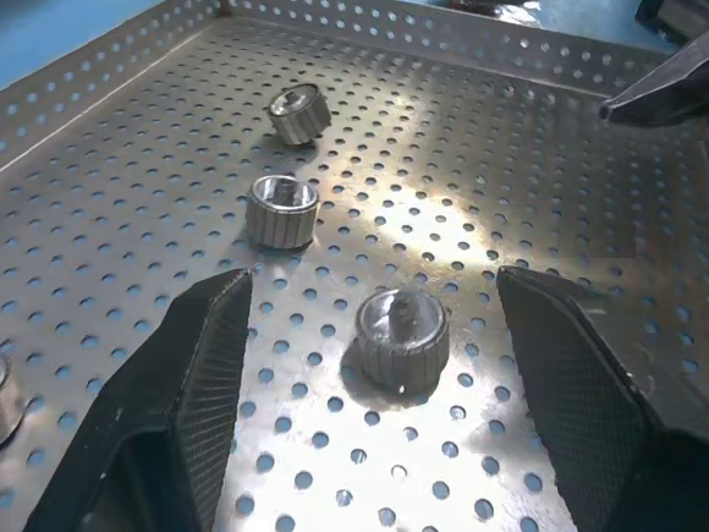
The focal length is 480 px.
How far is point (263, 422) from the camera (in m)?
0.175
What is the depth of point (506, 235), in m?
0.246
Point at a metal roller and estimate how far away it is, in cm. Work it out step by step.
Position in the image: (282, 202)
Endpoints: (276, 247), (286, 176)
Apparent size = sqrt((286 - 276)**2 + (247 - 176)**2) = 72 px
Actual size ~ 3.5 cm
Distance from the camera = focal length * actual size / apparent size = 480 * 3.5 / 72 = 23.3 cm
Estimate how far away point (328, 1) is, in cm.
39.0
